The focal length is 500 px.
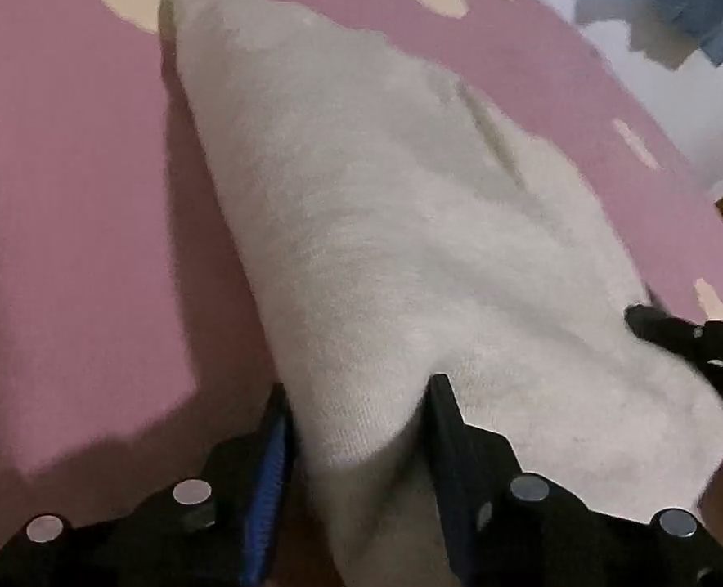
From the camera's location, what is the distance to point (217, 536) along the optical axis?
2.73 inches

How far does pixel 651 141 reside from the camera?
0.686 m

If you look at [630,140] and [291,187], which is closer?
[291,187]

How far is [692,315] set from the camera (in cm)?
36.8

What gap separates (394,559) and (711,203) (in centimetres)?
95.7

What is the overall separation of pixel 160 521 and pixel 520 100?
1.321 ft

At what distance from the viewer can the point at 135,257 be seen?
12.9 cm

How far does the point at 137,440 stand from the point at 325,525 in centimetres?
4.7

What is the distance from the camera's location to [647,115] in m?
0.815

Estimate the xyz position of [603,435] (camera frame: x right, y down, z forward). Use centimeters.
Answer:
(8.2, 4.9, 15.1)

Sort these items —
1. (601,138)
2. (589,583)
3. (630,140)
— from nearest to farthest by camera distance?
(589,583), (601,138), (630,140)

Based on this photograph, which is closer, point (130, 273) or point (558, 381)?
point (130, 273)

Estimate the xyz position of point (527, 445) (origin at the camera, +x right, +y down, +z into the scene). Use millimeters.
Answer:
(46, 43, 131)

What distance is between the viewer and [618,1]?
854 mm

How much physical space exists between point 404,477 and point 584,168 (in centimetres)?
35.9

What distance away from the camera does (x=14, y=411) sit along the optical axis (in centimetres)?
9.0

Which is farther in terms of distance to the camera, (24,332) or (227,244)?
(227,244)

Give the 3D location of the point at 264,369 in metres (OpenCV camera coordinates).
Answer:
(-0.026, 0.021, 0.135)

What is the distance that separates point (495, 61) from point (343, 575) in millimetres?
423

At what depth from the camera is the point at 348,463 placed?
0.101 meters

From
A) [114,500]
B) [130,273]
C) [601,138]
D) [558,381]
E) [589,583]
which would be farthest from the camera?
[601,138]

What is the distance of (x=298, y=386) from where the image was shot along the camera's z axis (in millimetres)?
111

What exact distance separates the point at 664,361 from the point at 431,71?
0.191 m
